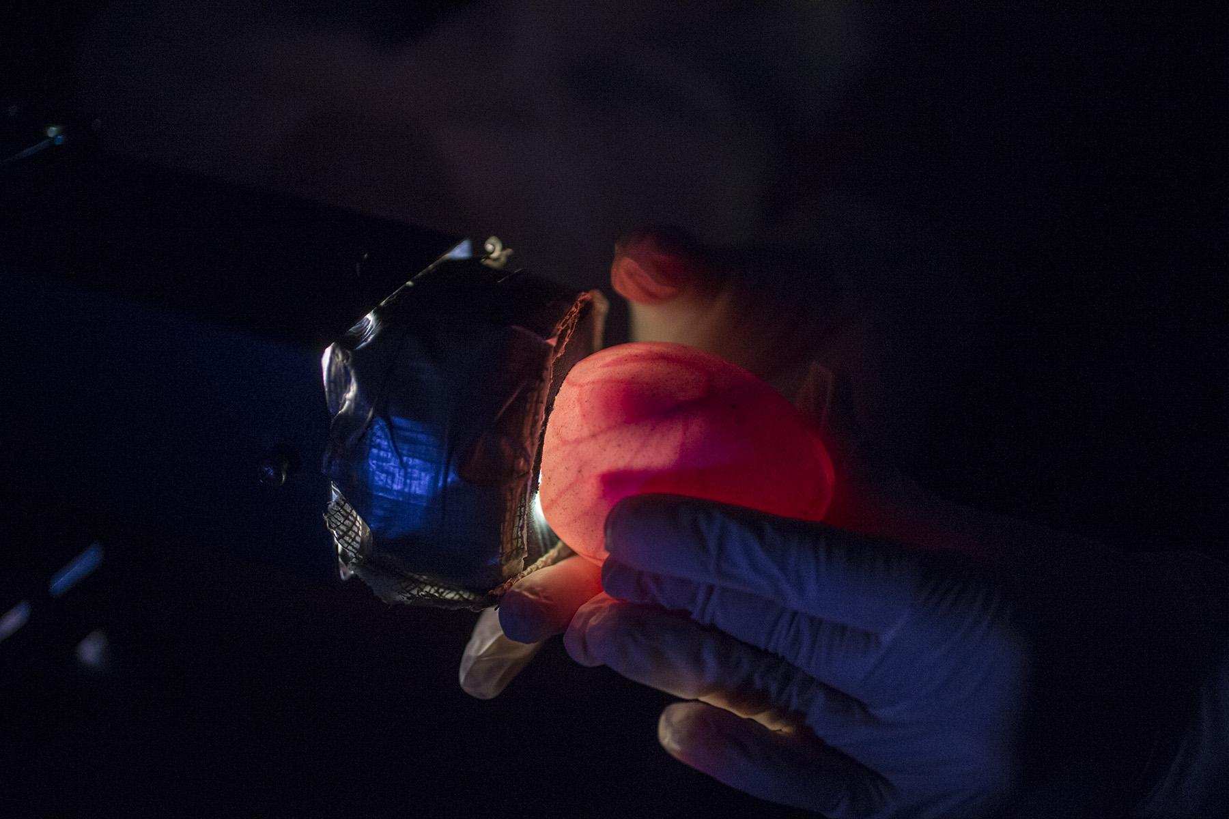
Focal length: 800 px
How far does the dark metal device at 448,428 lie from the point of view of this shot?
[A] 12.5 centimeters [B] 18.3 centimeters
[B]
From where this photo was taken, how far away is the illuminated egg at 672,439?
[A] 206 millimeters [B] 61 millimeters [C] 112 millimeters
[A]
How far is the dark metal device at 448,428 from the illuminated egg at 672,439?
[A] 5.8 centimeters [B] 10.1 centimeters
[A]
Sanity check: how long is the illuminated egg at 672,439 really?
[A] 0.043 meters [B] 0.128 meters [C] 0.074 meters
[C]
